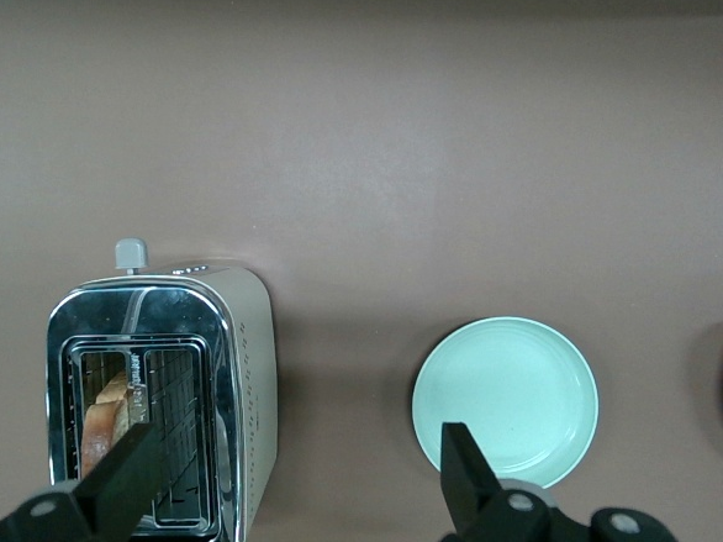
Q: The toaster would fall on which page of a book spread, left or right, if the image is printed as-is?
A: left
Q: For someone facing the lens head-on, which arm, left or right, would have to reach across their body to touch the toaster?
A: left
